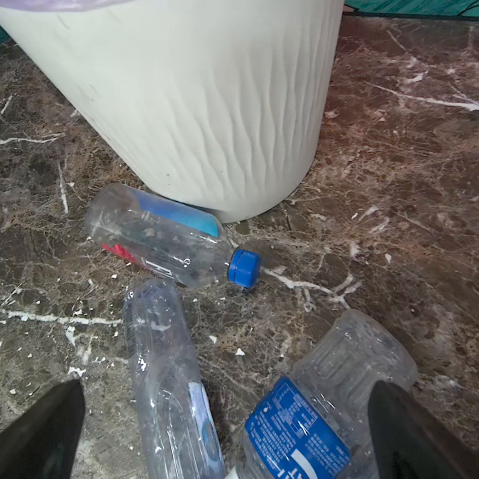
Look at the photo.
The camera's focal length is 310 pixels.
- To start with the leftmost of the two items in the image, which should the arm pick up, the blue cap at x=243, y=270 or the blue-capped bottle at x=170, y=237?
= the blue-capped bottle
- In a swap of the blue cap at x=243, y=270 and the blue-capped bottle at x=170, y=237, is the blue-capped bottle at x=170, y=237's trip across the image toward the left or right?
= right
